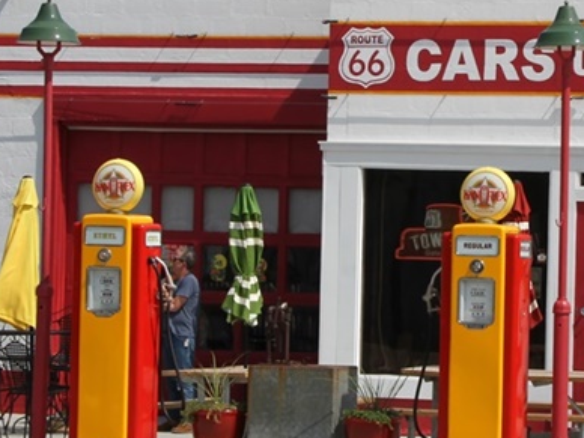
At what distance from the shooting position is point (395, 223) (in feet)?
63.2

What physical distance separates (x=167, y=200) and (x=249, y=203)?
174 centimetres

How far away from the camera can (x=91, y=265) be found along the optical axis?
1586 cm

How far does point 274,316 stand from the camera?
20.2 meters

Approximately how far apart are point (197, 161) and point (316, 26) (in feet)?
6.18

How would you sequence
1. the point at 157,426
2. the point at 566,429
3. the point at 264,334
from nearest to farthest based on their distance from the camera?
the point at 566,429
the point at 157,426
the point at 264,334

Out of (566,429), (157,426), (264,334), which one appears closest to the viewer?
(566,429)

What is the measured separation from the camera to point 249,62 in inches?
827

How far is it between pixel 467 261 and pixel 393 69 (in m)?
4.83

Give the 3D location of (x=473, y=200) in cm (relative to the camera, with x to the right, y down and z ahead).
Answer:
(130, -13, 1461)

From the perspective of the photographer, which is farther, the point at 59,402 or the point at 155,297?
the point at 59,402

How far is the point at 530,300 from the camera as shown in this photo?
49.0 feet

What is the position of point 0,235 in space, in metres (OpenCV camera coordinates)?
(-3.08, 0.17, 21.69)

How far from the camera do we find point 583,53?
18.8m

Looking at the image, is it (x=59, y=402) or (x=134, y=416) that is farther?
(x=59, y=402)

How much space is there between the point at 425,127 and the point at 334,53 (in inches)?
44.0

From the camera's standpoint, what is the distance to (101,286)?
1581 cm

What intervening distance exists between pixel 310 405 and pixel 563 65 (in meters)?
3.36

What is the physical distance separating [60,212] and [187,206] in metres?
1.34

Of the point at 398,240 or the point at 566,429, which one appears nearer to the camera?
the point at 566,429

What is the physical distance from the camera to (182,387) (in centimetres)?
1881

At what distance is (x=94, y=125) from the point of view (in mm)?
21459

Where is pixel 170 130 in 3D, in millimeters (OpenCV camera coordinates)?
(-1262, -927, 21286)
